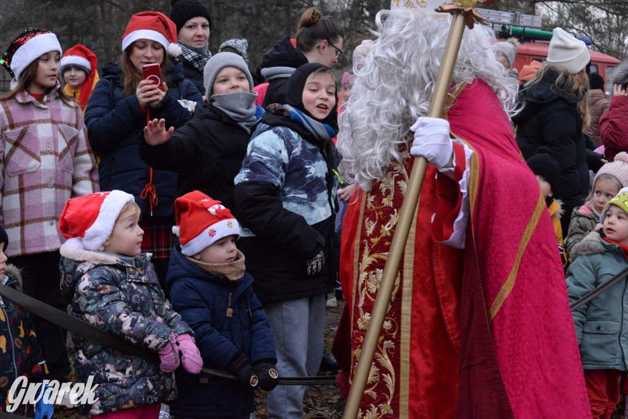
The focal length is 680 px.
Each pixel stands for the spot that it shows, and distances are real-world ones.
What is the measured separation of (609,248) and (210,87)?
2621mm

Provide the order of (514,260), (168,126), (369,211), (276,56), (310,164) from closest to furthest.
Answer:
1. (514,260)
2. (369,211)
3. (310,164)
4. (168,126)
5. (276,56)

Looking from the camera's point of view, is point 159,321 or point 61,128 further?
point 61,128

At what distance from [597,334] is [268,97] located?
2.68 metres

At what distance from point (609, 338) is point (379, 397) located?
2.01 metres

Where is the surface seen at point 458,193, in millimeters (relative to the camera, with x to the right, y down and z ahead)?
(543, -60, 2568)

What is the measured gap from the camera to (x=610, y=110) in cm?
623

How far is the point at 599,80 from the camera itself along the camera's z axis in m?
8.26

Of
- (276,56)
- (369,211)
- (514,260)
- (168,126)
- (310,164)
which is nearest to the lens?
(514,260)

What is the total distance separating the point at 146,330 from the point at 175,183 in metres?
1.55

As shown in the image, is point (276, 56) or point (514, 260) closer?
point (514, 260)

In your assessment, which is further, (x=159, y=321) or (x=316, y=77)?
(x=316, y=77)

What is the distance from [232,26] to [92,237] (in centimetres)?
933

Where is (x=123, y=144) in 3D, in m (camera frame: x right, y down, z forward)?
(-1.17, -0.40, 4.19)

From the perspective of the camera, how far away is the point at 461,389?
2369 mm

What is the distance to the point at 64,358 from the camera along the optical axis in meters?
3.89

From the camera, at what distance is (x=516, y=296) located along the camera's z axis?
243 cm

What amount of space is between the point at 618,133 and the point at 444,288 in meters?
4.34

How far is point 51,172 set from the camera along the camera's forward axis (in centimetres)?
396

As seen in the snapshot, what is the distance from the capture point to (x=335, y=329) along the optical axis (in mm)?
6043

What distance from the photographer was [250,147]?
3543 mm

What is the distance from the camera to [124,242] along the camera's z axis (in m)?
3.08

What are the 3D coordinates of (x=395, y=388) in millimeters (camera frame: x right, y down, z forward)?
(316, 691, 2639)
